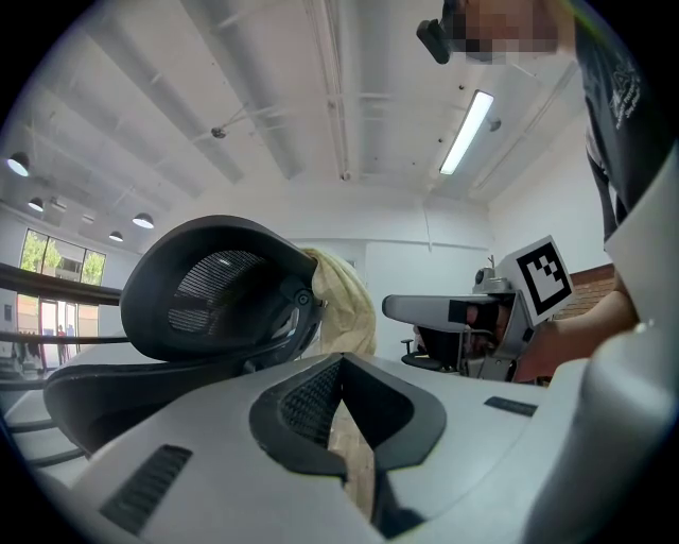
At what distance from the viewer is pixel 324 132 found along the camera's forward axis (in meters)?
2.035

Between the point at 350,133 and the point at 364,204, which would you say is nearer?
the point at 350,133

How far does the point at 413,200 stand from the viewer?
2723 mm

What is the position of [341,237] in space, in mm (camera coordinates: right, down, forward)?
(36, -642, 2817)

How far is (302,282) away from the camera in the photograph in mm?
195

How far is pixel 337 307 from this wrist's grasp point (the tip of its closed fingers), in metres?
0.082

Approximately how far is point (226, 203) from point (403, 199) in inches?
157.34

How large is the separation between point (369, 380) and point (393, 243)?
2.830 metres

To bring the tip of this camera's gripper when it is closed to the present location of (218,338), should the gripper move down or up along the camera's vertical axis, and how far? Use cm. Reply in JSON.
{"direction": "down", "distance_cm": 2.5}

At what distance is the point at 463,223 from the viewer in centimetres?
254.4

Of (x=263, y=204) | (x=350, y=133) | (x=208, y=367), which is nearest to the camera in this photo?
(x=208, y=367)

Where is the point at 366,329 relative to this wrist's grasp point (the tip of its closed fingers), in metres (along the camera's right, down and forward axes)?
(0.025, 0.014, 0.073)

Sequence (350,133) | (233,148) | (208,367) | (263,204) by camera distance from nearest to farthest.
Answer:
(208,367) < (350,133) < (233,148) < (263,204)

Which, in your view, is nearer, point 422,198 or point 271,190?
point 422,198

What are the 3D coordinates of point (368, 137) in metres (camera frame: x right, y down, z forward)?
(0.445, -2.045, 1.966)

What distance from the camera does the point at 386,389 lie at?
0.064 meters

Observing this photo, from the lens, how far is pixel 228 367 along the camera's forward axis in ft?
0.496

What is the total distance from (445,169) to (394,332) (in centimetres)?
254.7

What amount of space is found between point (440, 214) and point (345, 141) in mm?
2110

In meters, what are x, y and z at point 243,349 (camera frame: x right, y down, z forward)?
(-0.126, 0.100, 0.182)

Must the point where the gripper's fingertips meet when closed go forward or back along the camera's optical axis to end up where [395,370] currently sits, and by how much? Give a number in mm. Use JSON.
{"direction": "back", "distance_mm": 32}

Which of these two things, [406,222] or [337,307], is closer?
[337,307]

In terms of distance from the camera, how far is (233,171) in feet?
9.302

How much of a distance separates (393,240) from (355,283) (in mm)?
2734

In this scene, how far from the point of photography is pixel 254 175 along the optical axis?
301.3 centimetres

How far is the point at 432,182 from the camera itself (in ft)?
8.046

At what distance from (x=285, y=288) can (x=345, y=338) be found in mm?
98
